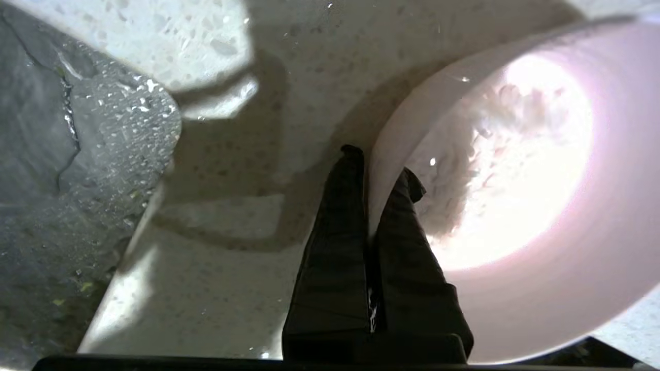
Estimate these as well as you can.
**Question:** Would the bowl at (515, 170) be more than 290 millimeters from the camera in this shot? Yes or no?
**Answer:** No.

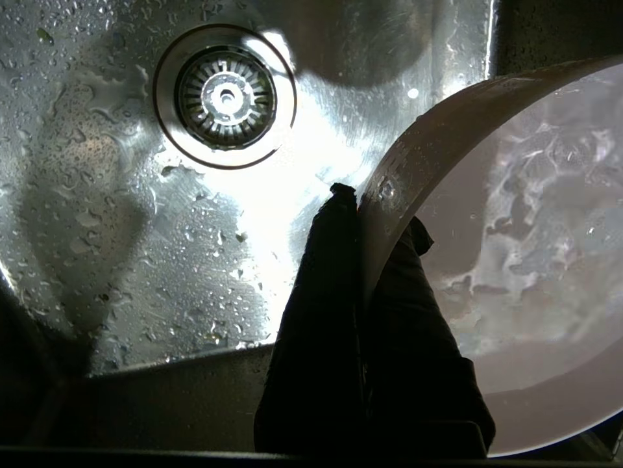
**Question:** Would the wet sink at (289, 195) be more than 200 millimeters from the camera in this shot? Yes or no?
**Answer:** Yes.

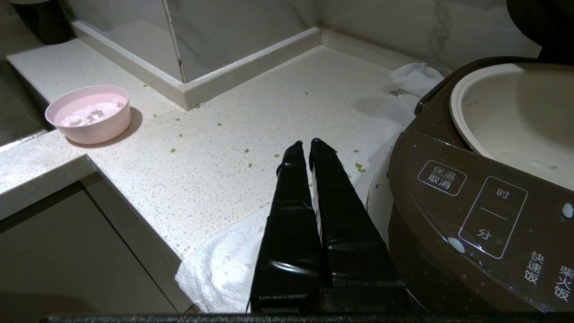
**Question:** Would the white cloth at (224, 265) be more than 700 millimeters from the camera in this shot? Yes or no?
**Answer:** No.

